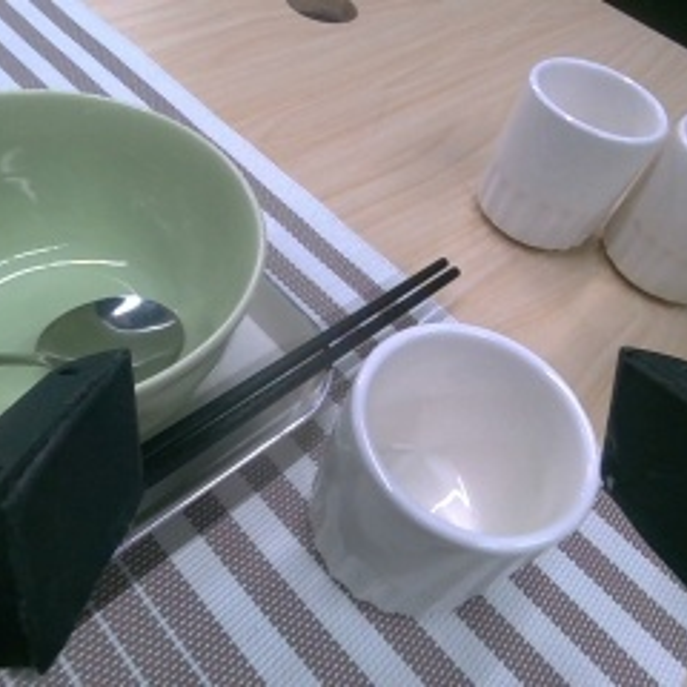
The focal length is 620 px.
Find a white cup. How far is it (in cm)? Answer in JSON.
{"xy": [456, 479], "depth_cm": 20.2}
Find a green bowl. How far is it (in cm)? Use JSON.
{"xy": [7, 207], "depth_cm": 20.8}
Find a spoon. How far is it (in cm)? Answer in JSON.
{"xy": [127, 322], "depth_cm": 20.7}
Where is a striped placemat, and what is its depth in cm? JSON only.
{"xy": [221, 608], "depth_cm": 18.0}
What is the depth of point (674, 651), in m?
0.198
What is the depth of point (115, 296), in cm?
22.6
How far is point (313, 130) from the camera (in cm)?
33.0
